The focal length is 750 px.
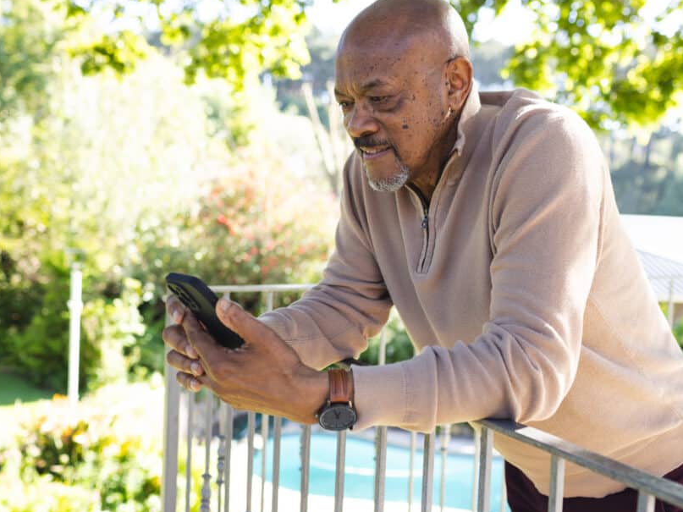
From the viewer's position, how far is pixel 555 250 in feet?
3.65

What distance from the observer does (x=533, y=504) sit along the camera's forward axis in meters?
1.62

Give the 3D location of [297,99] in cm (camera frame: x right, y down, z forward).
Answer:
(-177, -628, 2981)

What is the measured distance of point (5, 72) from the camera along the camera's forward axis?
1592 centimetres

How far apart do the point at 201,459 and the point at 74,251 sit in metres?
5.78

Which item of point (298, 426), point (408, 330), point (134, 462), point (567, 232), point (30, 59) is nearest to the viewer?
point (567, 232)

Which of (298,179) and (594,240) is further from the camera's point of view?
(298,179)

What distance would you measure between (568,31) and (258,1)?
2.16 metres

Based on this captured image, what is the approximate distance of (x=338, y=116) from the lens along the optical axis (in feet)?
50.7

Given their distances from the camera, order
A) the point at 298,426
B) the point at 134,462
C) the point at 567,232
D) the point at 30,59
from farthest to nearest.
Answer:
the point at 30,59
the point at 298,426
the point at 134,462
the point at 567,232

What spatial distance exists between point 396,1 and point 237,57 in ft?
12.6

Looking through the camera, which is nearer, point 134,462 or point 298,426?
point 134,462

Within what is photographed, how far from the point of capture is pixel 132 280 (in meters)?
9.25

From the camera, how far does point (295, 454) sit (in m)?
8.88

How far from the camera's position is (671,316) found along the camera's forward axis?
3.56 metres

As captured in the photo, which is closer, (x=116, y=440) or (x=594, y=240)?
(x=594, y=240)

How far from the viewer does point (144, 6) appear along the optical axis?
4.83 m

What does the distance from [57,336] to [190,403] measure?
8041mm

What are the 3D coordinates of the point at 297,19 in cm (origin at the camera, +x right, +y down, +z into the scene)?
(-29, -153, 482)

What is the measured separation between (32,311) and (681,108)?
9.42m

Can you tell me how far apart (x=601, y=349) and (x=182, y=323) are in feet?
2.38

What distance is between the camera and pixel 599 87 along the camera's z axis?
5445 millimetres

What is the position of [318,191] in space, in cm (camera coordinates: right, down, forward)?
(-36, -100, 1159)
